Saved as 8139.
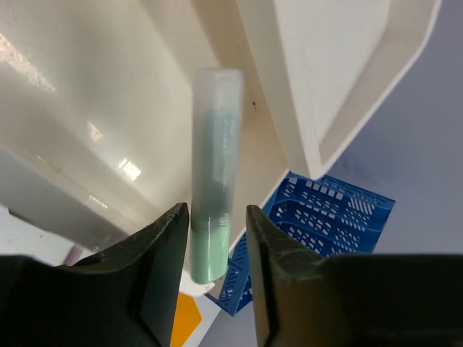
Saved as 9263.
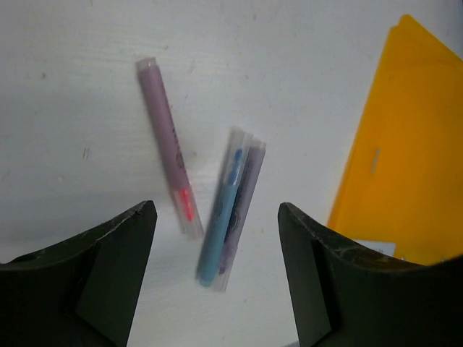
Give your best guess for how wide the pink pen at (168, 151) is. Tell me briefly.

It's about 1.4 cm across.

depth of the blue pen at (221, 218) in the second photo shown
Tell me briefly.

Close to 20.8 cm.

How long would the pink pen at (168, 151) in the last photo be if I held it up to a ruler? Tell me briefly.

Approximately 12.5 cm.

